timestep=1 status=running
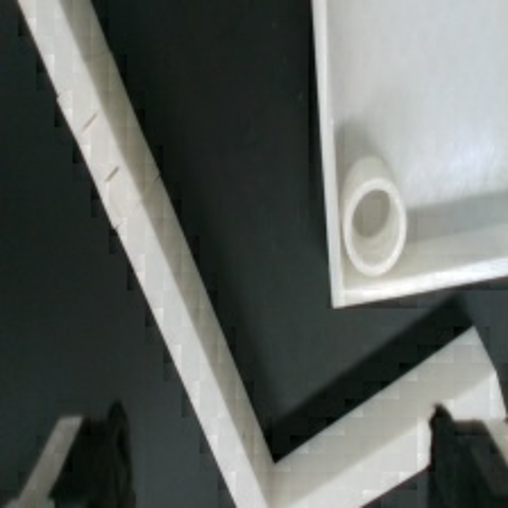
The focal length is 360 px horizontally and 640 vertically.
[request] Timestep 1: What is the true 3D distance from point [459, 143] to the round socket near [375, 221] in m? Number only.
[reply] 0.052
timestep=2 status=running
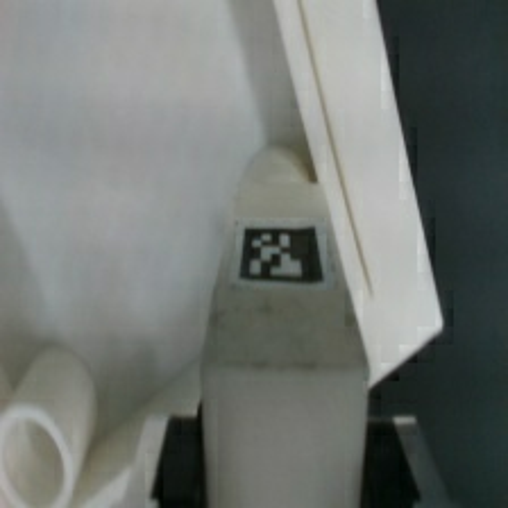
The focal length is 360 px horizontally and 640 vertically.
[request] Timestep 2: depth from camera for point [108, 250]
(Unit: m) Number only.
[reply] 0.157
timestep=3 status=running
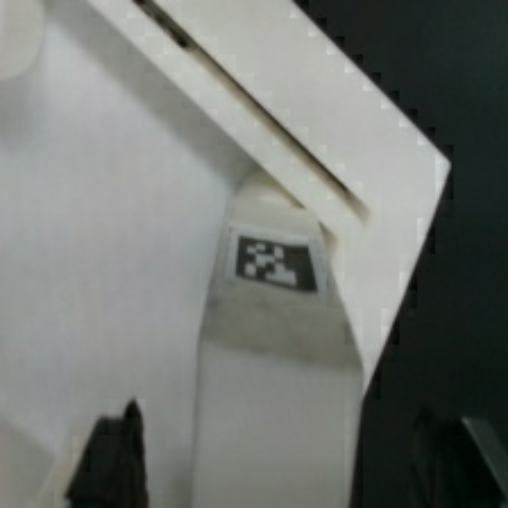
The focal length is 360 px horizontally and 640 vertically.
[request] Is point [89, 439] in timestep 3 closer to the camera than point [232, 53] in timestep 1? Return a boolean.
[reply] true
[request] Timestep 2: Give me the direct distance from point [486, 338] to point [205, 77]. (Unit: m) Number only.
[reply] 0.143
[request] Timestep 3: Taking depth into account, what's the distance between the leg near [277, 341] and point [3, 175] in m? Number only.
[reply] 0.139
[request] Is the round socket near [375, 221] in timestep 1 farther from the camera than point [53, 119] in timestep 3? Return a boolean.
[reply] true
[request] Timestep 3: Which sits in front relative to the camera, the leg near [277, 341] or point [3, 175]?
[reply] leg near [277, 341]
